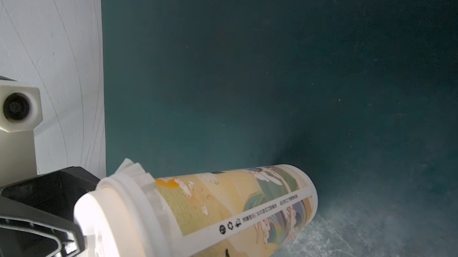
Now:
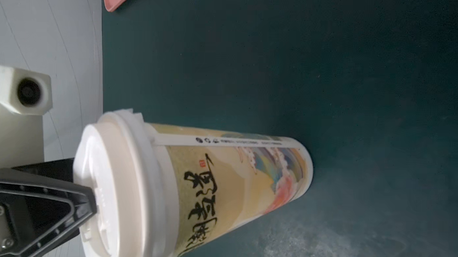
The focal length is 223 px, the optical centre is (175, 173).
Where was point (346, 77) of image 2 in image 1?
[371, 106]
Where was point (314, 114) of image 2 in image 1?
[330, 140]
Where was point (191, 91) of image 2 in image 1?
[198, 90]
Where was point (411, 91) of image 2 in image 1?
[443, 135]
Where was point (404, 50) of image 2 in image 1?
[442, 88]
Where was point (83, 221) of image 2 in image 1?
moved
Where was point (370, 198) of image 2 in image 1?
[380, 237]
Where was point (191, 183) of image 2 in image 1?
moved
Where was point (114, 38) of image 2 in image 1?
[115, 15]
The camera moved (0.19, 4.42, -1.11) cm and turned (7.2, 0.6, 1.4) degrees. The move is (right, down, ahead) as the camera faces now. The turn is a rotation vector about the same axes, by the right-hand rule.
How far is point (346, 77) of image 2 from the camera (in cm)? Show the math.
Match in image 1: (371, 106)
Lens distortion: small, but non-square pixels can throw off triangulation
Depth ≈ 17.9 cm
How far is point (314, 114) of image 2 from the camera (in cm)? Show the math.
Match in image 1: (330, 140)
Lens distortion: small
With the camera's turn undone = (330, 140) rotated by (-7.2, -0.6, -1.4) degrees = (324, 165)
Disparity in y = 165 − 114 = 51 px
Pixels from centre = 165 − 173 = -8 px
Depth = (focal length × move down − pixels from centre × move ahead) ÷ disparity = (223 × 4.42 − (-8) × (-1.11)) ÷ 51 = (985.66 − 8.88) ÷ 51 = 976.78 ÷ 51 = 19.2 cm
